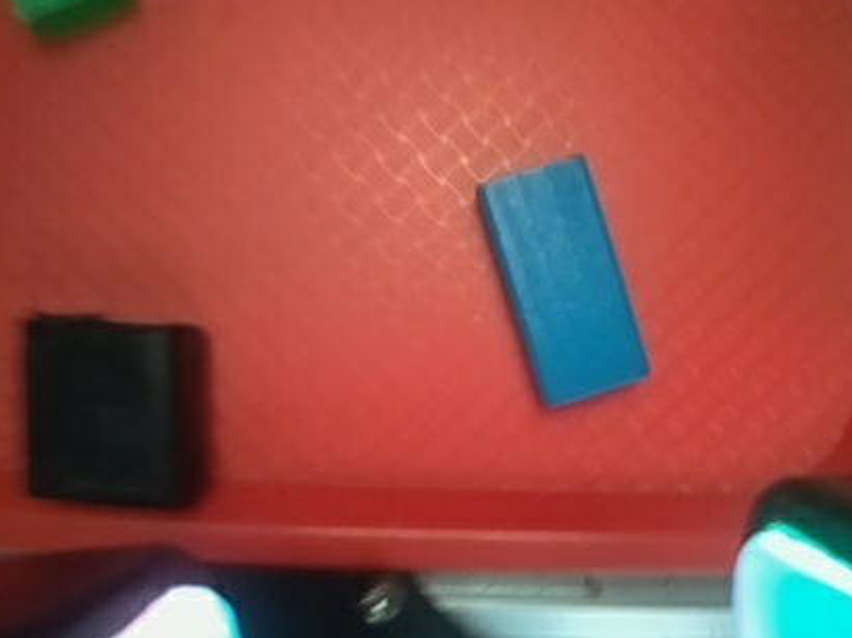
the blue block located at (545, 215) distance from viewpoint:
7.5 in
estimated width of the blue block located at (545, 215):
1.2 in
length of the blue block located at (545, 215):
2.5 in
